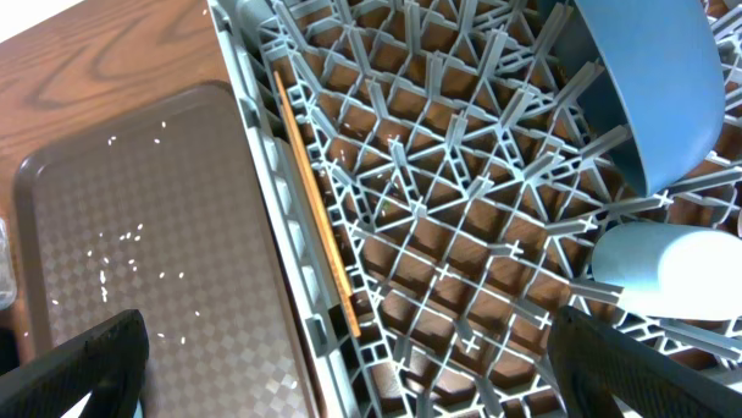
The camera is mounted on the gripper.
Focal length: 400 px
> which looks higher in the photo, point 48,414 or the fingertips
the fingertips
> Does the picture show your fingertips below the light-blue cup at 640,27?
yep
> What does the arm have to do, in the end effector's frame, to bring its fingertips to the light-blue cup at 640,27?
right: 13.9 centimetres, up: 6.6 centimetres and forward: 13.3 centimetres
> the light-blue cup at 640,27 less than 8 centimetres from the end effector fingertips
nope
